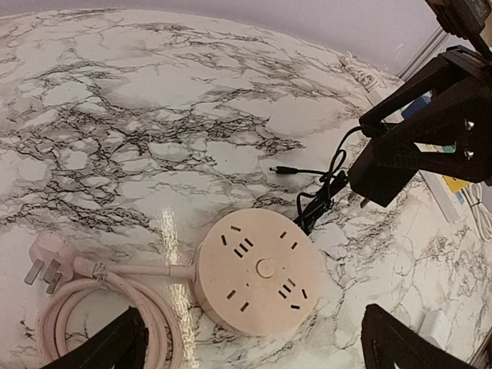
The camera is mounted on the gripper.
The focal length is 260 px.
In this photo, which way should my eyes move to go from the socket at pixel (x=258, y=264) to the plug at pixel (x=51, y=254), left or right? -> left
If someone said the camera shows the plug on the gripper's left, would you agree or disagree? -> agree
